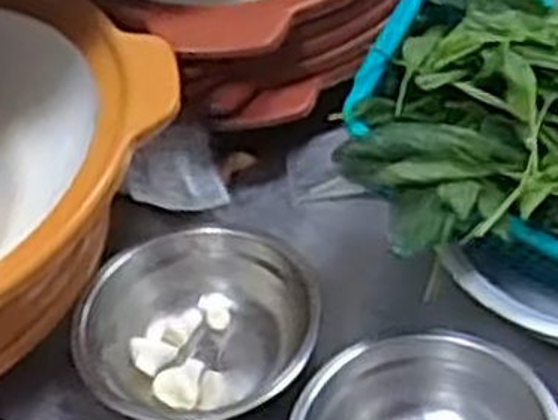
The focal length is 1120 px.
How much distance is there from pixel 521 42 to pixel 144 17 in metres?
0.305

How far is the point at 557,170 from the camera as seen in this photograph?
71.9 centimetres

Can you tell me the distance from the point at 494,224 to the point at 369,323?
175 millimetres

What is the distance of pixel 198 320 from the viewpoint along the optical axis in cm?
88.5

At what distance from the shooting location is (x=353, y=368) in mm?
750

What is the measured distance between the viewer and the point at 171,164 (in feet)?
3.190

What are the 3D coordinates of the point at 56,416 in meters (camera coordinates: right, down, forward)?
(-0.162, 0.151, 0.855)

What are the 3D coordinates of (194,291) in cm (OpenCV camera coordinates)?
(-6.4, 6.3, 88.2)

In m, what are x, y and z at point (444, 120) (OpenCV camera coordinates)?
(0.115, -0.062, 0.771)

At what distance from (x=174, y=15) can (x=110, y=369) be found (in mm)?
276

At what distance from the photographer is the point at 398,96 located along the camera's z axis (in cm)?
78.5

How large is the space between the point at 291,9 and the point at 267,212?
17.2 centimetres

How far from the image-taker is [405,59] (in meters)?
0.798

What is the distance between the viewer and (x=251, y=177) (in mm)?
1018

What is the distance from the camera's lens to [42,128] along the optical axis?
2.888 ft

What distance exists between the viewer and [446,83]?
29.74 inches
